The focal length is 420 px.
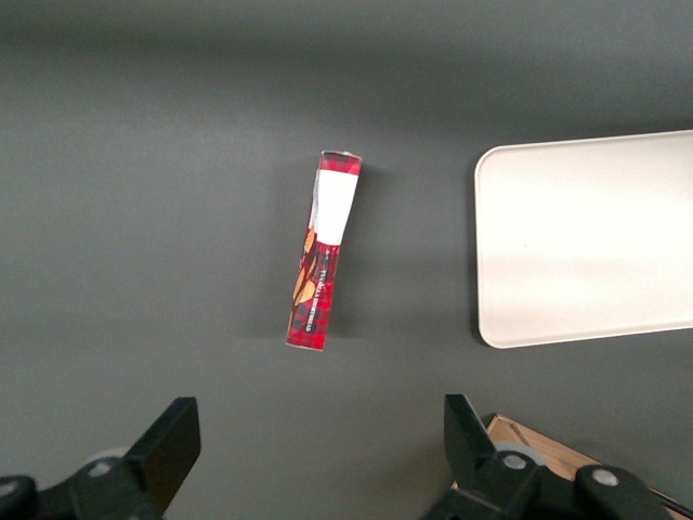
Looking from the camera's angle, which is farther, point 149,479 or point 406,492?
point 406,492

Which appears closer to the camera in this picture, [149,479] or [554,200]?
[149,479]

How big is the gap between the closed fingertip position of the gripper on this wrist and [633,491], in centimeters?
10.4

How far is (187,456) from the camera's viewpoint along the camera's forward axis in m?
0.139

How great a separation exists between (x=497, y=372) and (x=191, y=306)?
16.80 inches

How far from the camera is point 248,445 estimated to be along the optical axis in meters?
0.589

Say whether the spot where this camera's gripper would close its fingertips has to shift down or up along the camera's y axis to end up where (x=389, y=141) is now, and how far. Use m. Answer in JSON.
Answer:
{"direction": "up", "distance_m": 0.206}

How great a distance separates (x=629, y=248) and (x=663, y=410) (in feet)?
0.832

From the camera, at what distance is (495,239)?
548mm

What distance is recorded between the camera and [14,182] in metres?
0.506

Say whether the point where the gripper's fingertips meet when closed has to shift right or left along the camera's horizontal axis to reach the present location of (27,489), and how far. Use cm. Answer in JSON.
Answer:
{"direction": "left", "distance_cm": 6.2}

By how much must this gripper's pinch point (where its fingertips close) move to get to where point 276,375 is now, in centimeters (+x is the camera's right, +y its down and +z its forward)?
(-8.7, 9.7, 40.7)

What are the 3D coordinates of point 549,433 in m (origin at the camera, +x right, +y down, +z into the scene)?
(0.292, 0.245, 0.609)

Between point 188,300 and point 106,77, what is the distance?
28.2cm

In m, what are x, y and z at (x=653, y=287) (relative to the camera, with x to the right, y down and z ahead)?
(0.418, 0.030, 0.574)

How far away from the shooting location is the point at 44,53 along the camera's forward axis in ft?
1.580

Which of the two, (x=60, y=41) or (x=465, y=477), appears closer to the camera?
(x=465, y=477)

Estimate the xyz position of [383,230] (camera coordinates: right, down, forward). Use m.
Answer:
(0.044, -0.045, 0.540)

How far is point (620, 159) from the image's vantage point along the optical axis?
537 mm

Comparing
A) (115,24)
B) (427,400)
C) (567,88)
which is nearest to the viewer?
(115,24)

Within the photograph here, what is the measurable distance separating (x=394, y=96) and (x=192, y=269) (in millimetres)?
333

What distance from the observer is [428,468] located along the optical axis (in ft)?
2.000

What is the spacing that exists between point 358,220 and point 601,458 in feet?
1.670

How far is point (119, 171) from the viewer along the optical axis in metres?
0.510

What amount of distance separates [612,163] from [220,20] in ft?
1.689

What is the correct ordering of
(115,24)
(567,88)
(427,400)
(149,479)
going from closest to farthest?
(149,479) < (115,24) < (567,88) < (427,400)

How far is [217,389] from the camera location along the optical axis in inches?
22.46
